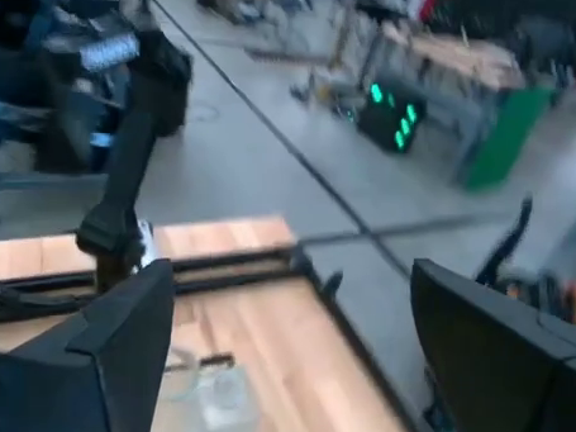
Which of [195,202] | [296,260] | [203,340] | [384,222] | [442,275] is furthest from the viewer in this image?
[384,222]

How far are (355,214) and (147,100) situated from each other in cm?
221.4

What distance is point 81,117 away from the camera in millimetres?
257

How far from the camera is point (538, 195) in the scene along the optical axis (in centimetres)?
354.4

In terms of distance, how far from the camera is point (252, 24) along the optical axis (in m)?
5.653

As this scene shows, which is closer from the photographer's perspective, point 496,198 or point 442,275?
point 442,275

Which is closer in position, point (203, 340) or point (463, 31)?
point (203, 340)

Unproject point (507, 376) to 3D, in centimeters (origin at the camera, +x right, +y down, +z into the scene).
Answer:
(3.7, 2.8, 7.3)

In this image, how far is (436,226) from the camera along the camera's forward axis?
2.806 meters

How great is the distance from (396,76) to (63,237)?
331.4cm

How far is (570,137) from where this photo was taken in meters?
4.829

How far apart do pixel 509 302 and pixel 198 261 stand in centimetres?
71.0

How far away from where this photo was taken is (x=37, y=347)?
62 millimetres

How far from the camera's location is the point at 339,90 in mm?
4280

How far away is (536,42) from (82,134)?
3.621 metres

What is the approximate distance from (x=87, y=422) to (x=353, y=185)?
2.974 m

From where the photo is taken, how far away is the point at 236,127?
3.316 metres

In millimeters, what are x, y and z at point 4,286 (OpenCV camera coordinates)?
(-407, 102, 549)

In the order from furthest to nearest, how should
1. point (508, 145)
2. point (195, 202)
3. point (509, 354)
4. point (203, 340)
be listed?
1. point (508, 145)
2. point (195, 202)
3. point (203, 340)
4. point (509, 354)

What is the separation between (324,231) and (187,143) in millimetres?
1202

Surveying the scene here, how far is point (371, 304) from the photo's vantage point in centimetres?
204.0

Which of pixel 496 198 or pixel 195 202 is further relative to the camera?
pixel 496 198

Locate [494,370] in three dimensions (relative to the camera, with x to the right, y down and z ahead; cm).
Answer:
(3.7, 2.8, 7.6)
